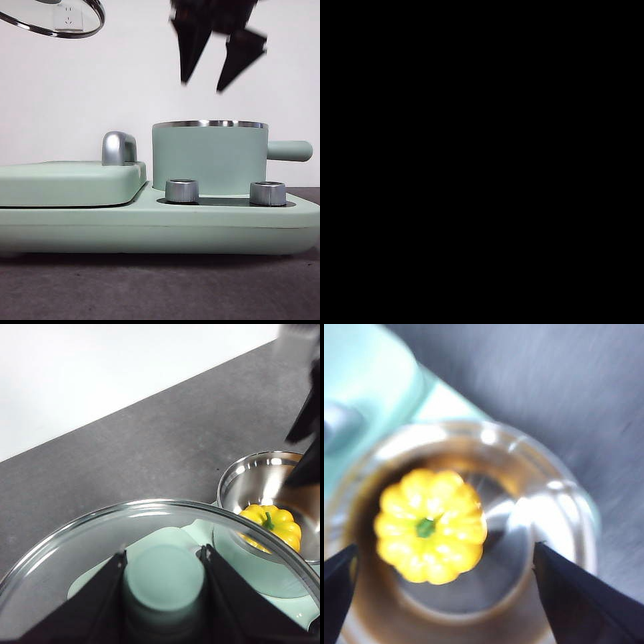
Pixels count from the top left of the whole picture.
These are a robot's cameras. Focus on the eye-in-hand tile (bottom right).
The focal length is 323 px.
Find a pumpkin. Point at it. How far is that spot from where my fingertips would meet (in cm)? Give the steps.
Where the fingertips would meet: at (447, 554), depth ≈ 12.3 cm
Pumpkin: at (430, 534), depth ≈ 21.1 cm
Forward = object depth - fingertip depth = 21.1 - 12.3 = 8.8 cm
Right of the fingertips ≈ -1.0 cm
Down from the fingertips ≈ 0.8 cm
Distance = √(forward² + right² + down²) = √(8.8² + (-1.0)² + 0.8²) = 8.9 cm
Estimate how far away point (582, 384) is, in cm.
32.2
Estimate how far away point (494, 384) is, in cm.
32.6
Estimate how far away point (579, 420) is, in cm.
32.1
